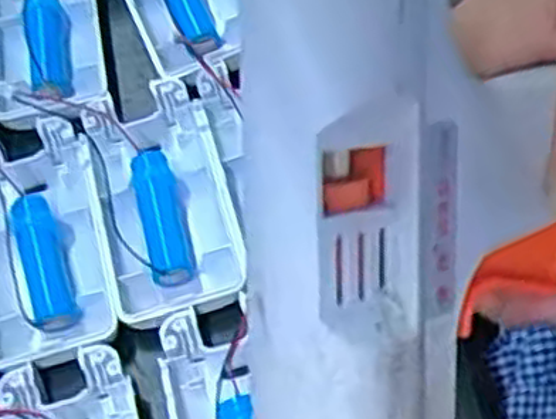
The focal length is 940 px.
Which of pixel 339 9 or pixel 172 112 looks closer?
pixel 339 9

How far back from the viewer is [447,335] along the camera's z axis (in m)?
0.223

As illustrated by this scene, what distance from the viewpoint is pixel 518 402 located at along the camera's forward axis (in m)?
0.329

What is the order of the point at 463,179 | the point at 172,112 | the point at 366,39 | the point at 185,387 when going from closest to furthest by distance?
the point at 366,39 < the point at 463,179 < the point at 185,387 < the point at 172,112

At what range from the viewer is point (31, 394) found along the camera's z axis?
0.304 m

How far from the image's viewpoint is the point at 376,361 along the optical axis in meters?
0.201

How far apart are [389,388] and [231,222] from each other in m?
0.133

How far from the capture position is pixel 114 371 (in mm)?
304

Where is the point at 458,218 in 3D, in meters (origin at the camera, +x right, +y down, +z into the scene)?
(0.043, 0.002, 0.221)

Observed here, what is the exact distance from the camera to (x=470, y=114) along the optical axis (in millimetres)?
219

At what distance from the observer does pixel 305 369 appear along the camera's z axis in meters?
0.201

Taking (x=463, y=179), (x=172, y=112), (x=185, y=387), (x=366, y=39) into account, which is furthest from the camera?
(x=172, y=112)

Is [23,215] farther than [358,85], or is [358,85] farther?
[23,215]

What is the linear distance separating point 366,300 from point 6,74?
0.749 ft

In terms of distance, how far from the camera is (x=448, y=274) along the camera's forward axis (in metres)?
0.221

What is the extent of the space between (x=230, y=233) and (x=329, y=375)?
128 mm

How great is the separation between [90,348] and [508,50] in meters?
0.162

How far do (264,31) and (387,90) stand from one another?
0.028 m

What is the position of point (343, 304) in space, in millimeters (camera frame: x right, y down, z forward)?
(14, 20, 202)

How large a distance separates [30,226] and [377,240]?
0.167 meters

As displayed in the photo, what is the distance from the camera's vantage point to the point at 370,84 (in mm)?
189

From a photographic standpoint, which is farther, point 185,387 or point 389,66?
point 185,387

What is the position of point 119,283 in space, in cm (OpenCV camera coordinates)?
(-5.4, 2.5, 32.2)
